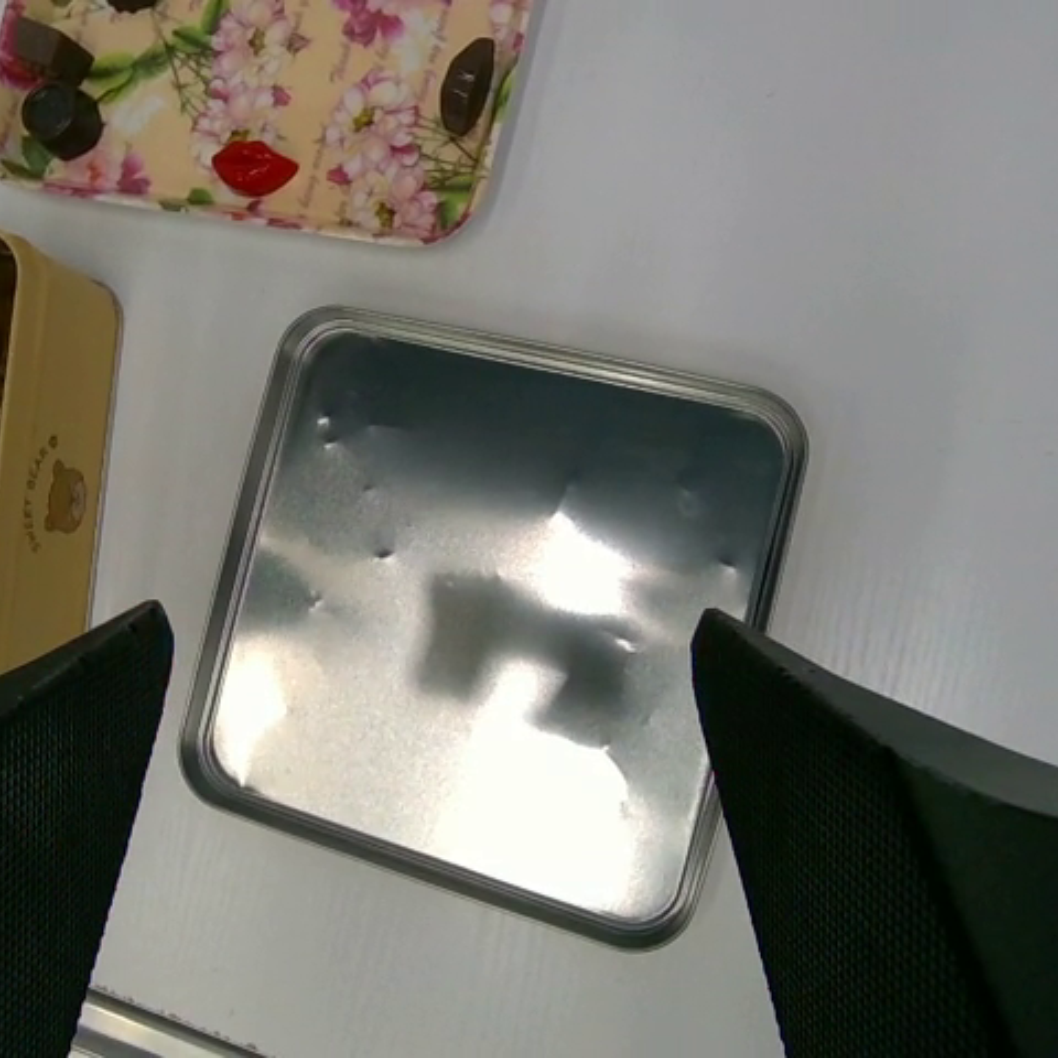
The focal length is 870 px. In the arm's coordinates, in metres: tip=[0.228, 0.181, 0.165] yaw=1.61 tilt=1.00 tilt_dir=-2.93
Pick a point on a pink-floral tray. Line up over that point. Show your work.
Pink-floral tray: at (331, 82)
Where the gripper would land: (546, 627)
Offset right in the picture ≈ -0.078 m
Offset up in the picture ≈ 0.202 m
Picture right, in the arm's axes = (cos(yaw), sin(yaw)) = (cos(1.61), sin(1.61)) = (-0.039, 0.999)
Picture up, in the arm's axes = (-sin(yaw), cos(yaw)) = (-0.999, -0.039)
Move = offset right × picture right + offset up × picture up = -0.078 × (-0.039, 0.999) + 0.202 × (-0.999, -0.039) = (-0.199, -0.086) m
Target = tip + move = (0.228, 0.181) + (-0.199, -0.086) = (0.029, 0.095) m
Length of the move = √((-0.199)² + (-0.086)²) = 0.217 m
Lined up before the move (within 0.02 m)? 0.217 ≥ 0.02, so no
